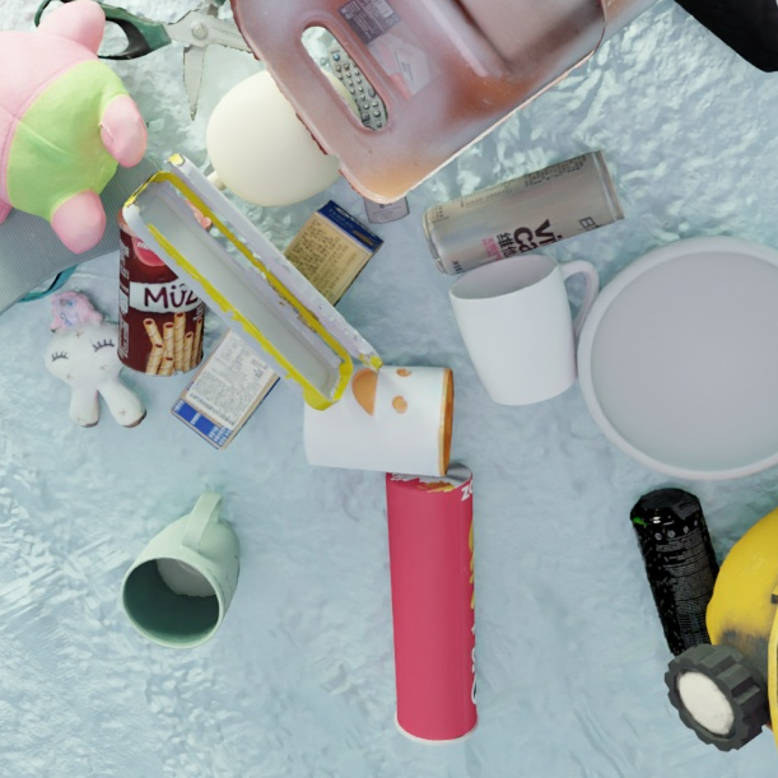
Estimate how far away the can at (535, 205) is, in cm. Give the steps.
Edges: (428, 247), (613, 183)
Actual size ≈ 14.1 cm
Size in pixels = sqrt((613 - 428)^2 + (247 - 183)^2) = 196 px
Focal length ≈ 1170 px
Distance from the camera = focal length * actual size / size in pixels = 1170 * 14.1 / 196 = 84.2 cm
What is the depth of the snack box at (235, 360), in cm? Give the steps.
Edges: (355, 217), (192, 431)
Actual size ≈ 20.9 cm
Size in pixels = sqrt((355 - 192)^2 + (431 - 217)^2) = 269 px
Distance from the camera = focal length * actual size / size in pixels = 1170 * 20.9 / 269 = 90.9 cm
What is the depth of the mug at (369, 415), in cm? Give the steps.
Edges: (303, 421), (452, 421)
Actual size ≈ 11.3 cm
Size in pixels = 452 - 303 = 149 px
Distance from the camera = focal length * actual size / size in pixels = 1170 * 11.3 / 149 = 88.7 cm
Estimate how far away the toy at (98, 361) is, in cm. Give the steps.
Edges: (74, 291), (121, 425)
Actual size ≈ 11.7 cm
Size in pixels = sqrt((121 - 74)^2 + (425 - 291)^2) = 142 px
Distance from the camera = focal length * actual size / size in pixels = 1170 * 11.7 / 142 = 96.4 cm
